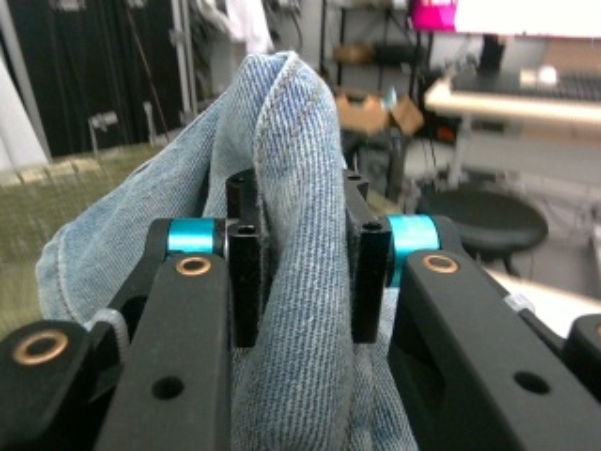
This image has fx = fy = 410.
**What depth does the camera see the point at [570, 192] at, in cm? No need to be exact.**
approx. 223 centimeters

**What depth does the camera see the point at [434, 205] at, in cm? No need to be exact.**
approx. 113 centimeters

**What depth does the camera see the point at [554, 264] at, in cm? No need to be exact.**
approx. 170 centimeters

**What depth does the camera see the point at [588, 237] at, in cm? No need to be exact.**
approx. 186 centimeters

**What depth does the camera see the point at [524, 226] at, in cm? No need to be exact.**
approx. 103 centimeters

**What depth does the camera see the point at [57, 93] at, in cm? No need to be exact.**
approx. 190 centimeters

